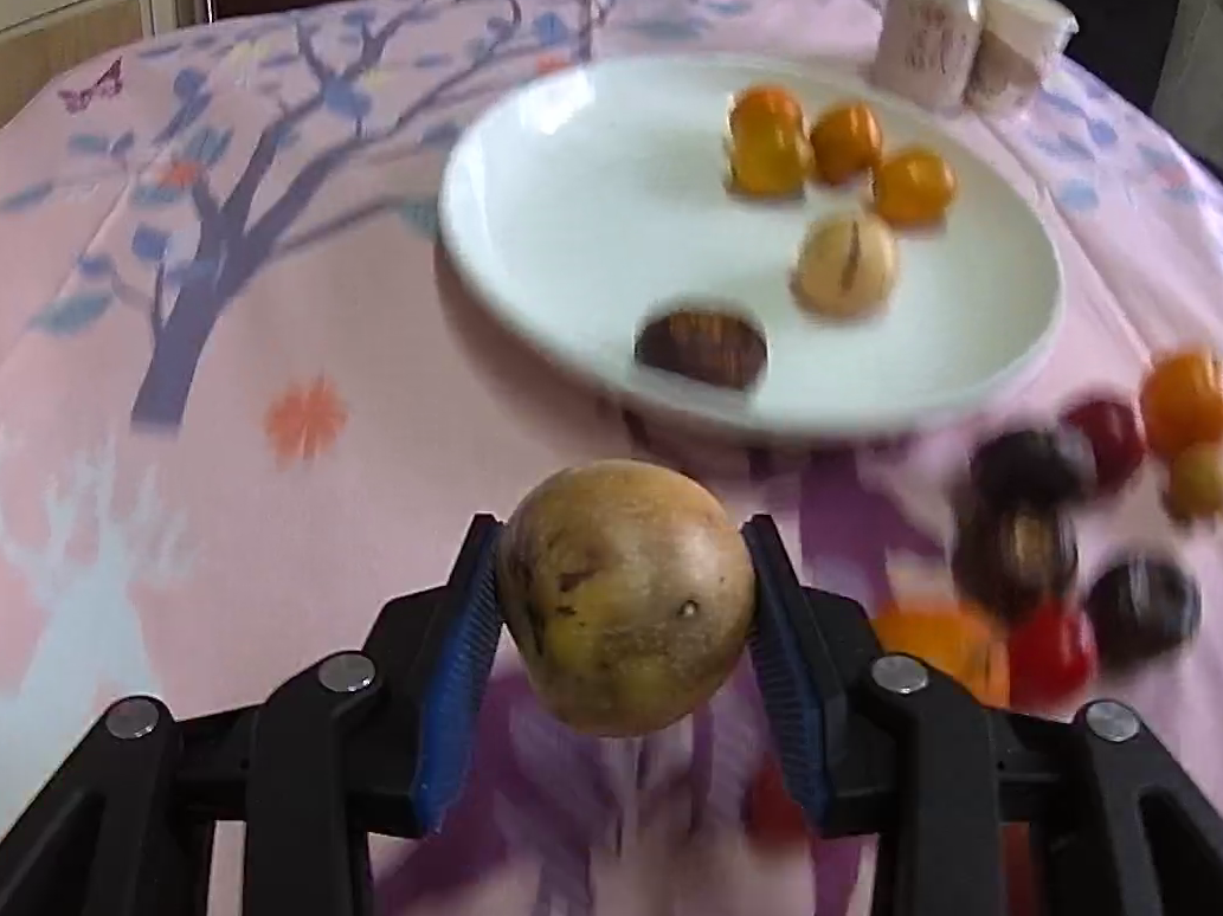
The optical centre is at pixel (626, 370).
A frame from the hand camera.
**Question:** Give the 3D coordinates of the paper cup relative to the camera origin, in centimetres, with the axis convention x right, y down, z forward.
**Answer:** [26.2, -21.1, 37.9]

